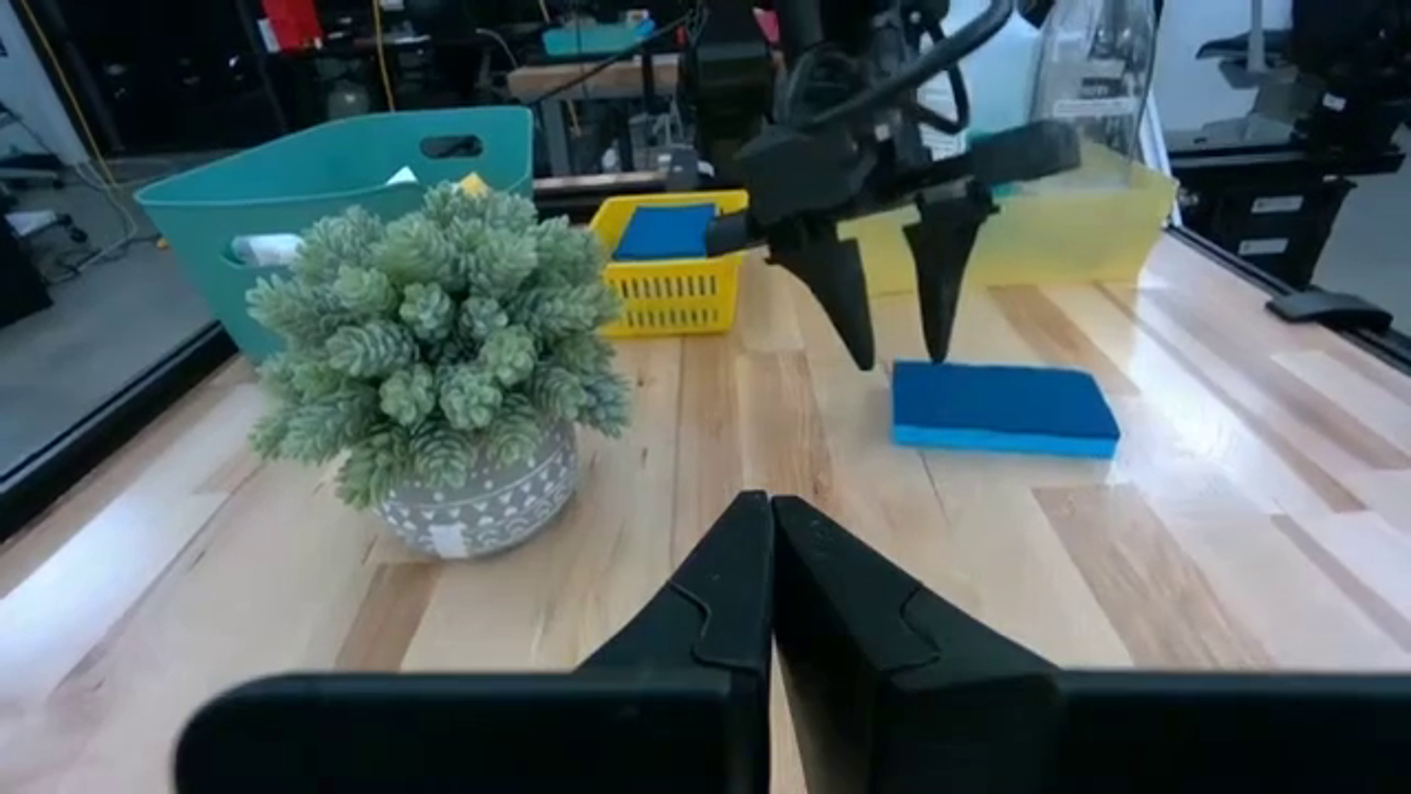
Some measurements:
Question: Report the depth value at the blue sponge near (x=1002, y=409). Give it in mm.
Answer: 357

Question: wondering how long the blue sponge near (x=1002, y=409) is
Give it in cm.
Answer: 10.4

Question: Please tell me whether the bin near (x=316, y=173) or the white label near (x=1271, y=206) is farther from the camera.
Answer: white label

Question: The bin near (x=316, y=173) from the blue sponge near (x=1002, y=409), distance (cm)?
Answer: 56.0

